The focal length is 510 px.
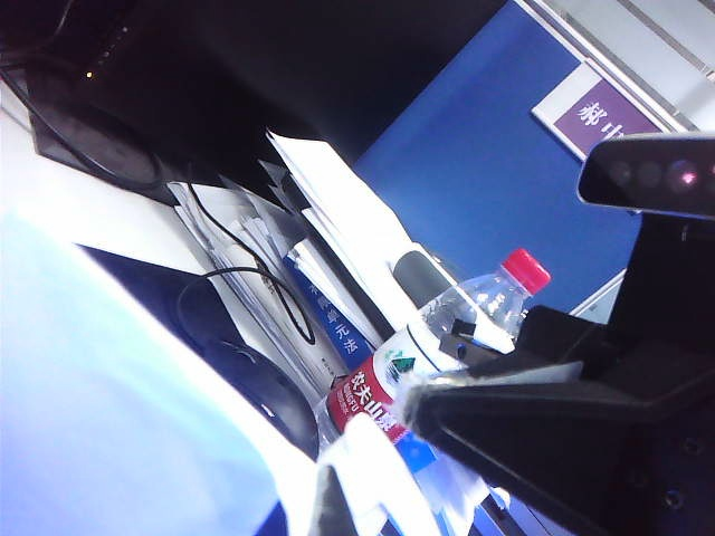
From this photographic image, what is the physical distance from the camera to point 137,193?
0.49 metres

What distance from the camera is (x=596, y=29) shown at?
0.65 m

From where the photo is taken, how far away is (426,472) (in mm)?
436

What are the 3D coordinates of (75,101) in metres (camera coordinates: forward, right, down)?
(0.471, -0.269, -0.156)

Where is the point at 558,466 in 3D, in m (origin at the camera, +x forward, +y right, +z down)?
(0.132, 0.050, 0.051)

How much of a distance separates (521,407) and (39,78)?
0.52m

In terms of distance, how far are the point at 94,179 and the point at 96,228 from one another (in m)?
0.07

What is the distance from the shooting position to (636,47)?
2.105 ft

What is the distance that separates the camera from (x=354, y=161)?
0.70 metres

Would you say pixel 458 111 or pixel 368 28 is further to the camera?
pixel 458 111

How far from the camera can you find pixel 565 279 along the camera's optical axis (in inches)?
24.84

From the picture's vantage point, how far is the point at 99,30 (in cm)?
43.2

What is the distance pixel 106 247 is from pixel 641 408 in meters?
0.37

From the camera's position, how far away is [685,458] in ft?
0.45

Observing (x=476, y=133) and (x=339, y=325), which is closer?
(x=339, y=325)

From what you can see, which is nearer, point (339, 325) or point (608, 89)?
point (339, 325)

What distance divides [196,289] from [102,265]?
0.276ft

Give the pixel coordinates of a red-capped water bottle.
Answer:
[411,355]
